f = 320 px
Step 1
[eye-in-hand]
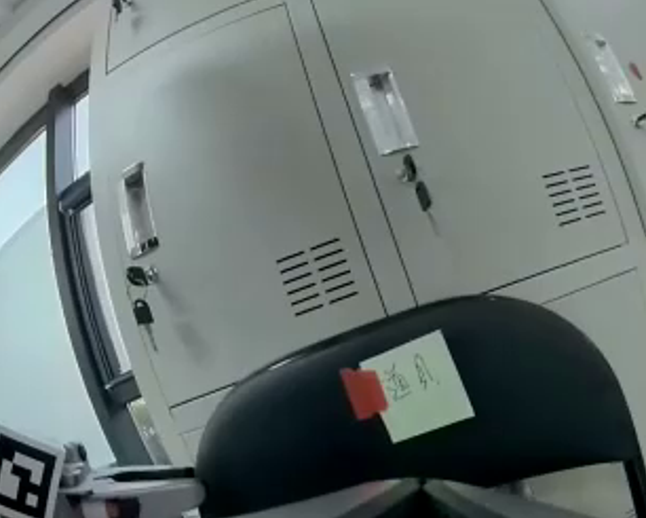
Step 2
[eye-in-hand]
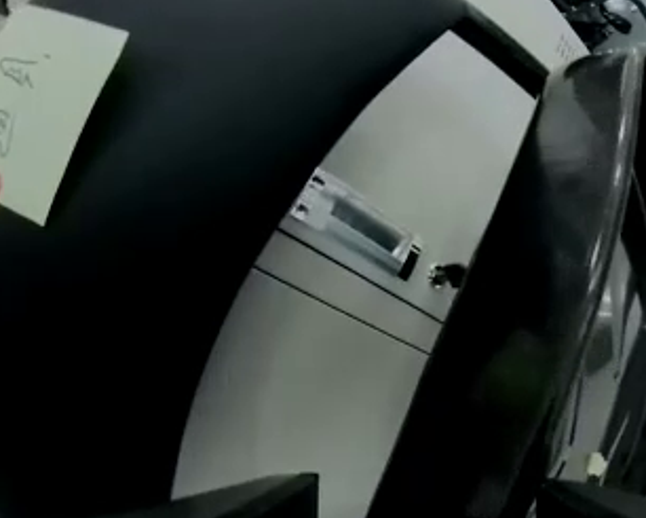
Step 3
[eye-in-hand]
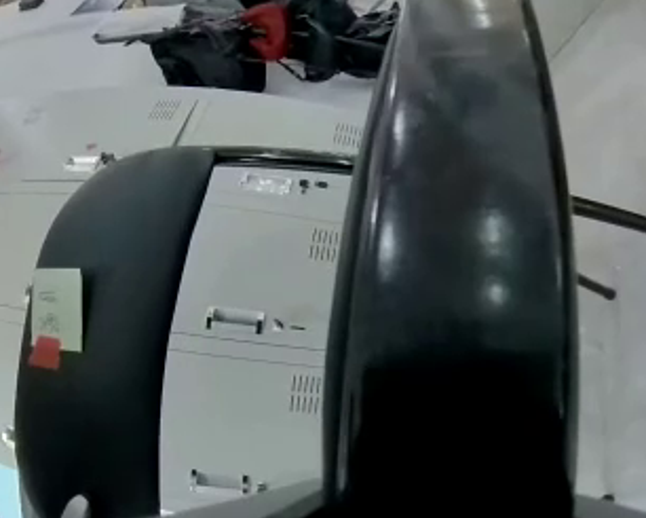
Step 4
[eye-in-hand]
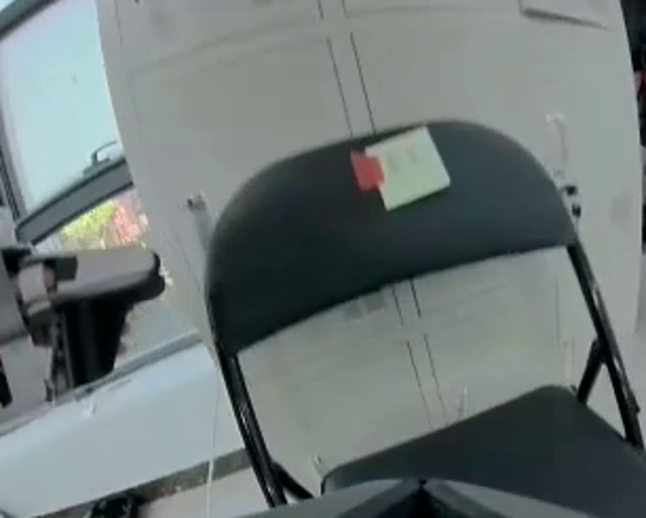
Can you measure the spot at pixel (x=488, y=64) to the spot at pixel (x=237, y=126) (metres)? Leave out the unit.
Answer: 0.375
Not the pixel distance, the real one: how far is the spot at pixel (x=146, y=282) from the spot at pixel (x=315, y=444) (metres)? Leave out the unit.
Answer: 0.406
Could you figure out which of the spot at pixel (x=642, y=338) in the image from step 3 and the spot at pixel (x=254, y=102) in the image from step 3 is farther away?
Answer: spot at pixel (x=254, y=102) in the image from step 3
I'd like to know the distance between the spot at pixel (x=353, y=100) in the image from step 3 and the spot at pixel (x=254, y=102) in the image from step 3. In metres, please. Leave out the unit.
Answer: 0.682
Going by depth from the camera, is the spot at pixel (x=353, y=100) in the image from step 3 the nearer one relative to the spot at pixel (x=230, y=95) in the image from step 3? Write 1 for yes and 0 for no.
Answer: 0
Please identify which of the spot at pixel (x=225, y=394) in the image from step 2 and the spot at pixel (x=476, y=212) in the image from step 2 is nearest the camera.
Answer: spot at pixel (x=225, y=394) in the image from step 2
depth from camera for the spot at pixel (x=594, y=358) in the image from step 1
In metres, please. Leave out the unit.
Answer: 0.201
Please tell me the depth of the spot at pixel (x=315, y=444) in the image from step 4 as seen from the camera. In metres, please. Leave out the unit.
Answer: 0.503
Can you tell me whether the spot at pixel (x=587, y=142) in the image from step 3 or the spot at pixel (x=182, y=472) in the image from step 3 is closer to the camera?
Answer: spot at pixel (x=182, y=472) in the image from step 3
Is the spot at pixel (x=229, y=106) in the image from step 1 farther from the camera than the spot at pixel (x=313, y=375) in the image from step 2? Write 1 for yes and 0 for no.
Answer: 1
